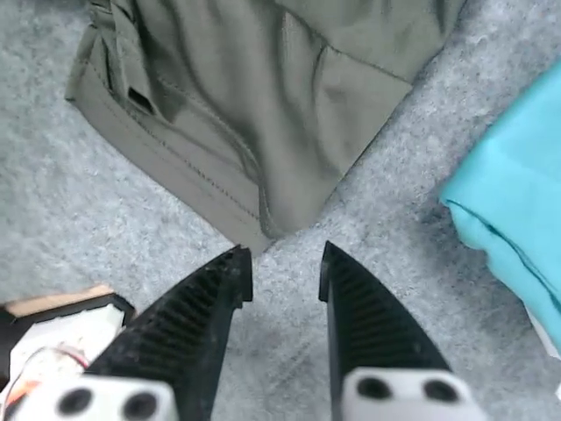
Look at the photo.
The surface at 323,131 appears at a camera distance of 18.9 cm.
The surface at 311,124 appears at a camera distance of 18.7 cm.
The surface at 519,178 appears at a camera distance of 15.9 cm.
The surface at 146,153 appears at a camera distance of 19.0 cm.
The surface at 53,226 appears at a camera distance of 20.2 cm.
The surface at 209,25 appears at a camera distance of 17.1 cm.
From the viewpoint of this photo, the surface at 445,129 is 19.1 cm away.
